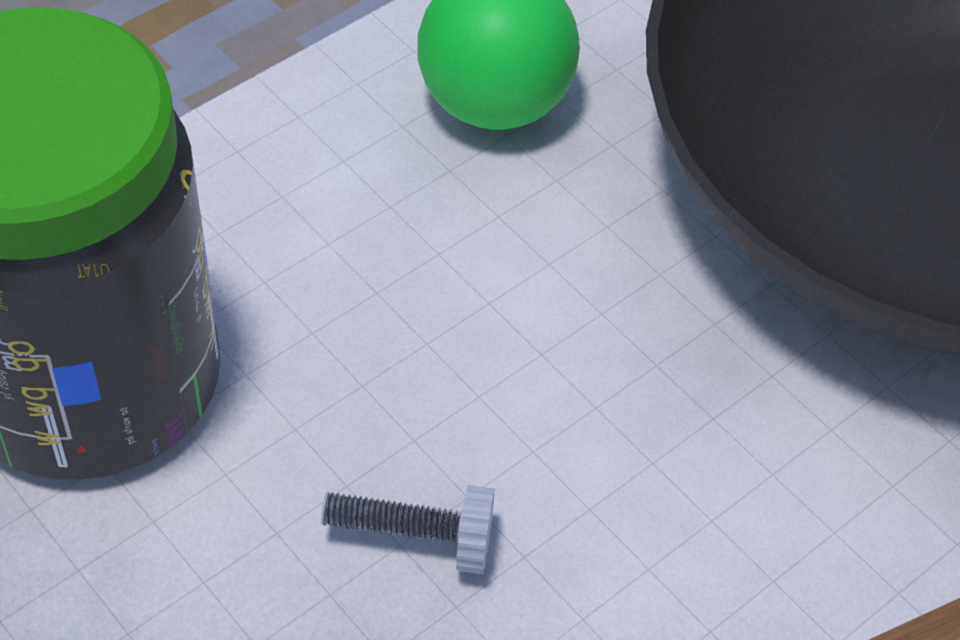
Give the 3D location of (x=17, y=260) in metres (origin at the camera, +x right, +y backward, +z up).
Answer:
(-0.090, -0.352, 0.012)

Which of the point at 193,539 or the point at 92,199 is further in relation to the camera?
the point at 193,539

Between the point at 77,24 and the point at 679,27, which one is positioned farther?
the point at 679,27

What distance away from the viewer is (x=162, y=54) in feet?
5.427

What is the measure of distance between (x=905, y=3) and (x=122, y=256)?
25.3 cm

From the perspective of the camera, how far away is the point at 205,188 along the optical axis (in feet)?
1.542

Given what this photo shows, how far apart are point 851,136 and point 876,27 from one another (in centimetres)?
4.0

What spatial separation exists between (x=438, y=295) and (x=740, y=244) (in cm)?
7.8

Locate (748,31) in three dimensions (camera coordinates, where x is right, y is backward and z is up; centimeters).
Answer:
(7.3, -48.9, 7.8)

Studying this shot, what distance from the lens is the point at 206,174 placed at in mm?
473

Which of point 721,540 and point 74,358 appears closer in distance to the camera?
point 74,358

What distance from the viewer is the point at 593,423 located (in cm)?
43.1

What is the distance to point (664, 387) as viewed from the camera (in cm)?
43.8

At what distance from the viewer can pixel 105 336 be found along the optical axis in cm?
37.1

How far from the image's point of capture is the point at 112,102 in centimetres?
35.6

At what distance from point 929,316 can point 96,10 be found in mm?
1359

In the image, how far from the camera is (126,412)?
39.5 centimetres
